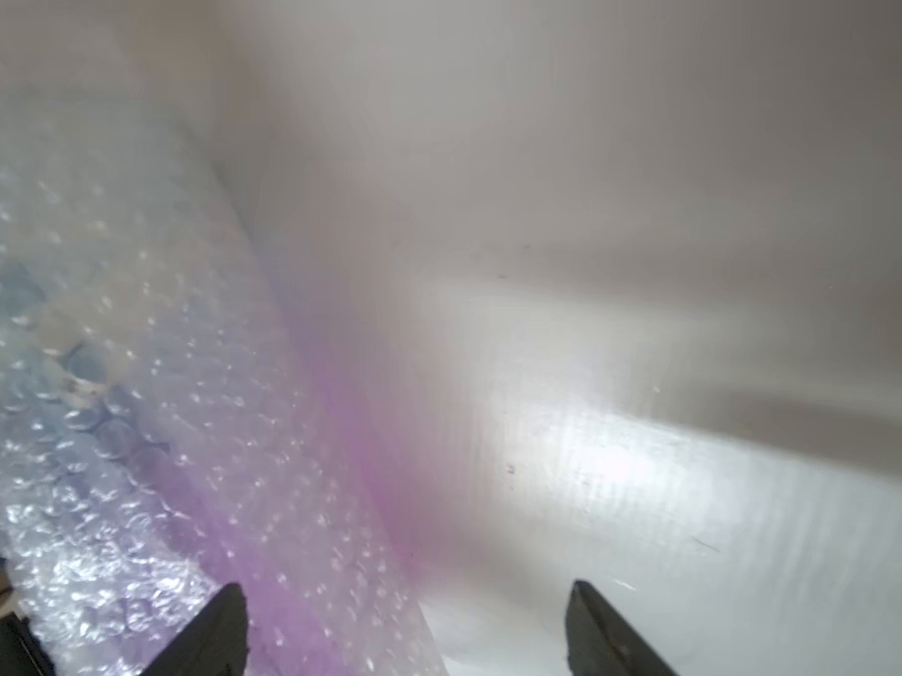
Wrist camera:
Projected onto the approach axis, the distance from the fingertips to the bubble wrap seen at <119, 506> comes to 39 mm.
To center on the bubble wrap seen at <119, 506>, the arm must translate left.
